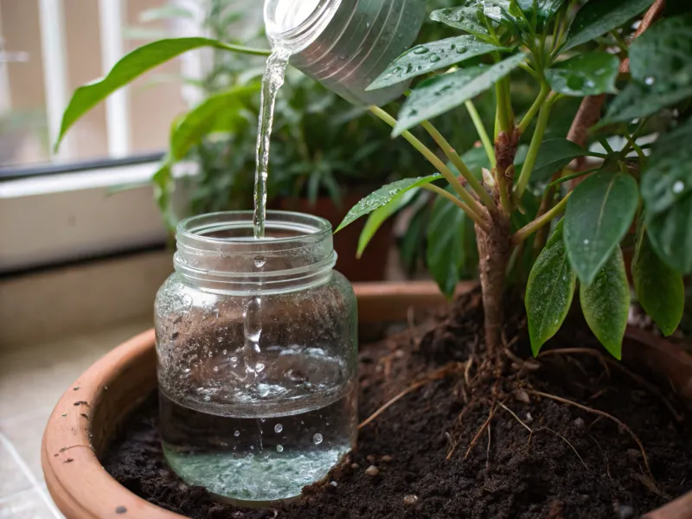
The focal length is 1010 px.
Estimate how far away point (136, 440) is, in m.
0.47
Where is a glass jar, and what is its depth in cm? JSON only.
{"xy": [256, 356], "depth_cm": 45.2}
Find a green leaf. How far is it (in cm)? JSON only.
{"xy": [135, 71], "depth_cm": 46.0}
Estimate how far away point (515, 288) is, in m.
0.49
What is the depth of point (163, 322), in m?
0.45
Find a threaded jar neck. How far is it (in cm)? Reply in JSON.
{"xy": [252, 256], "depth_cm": 42.6}
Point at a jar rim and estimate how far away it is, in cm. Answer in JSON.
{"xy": [246, 224], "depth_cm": 49.6}
